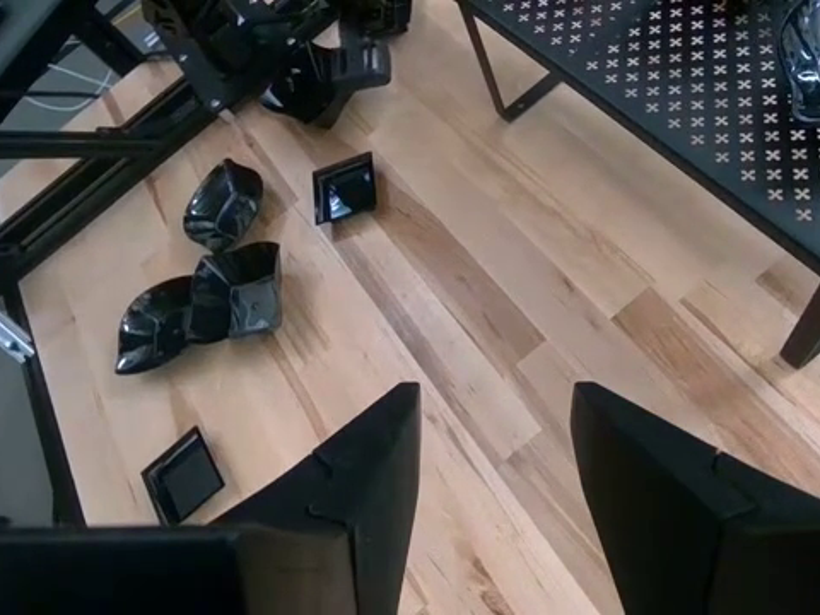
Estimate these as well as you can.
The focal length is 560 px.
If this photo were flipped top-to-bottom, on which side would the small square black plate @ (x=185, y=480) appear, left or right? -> left
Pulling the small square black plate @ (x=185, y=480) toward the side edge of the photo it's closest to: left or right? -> left
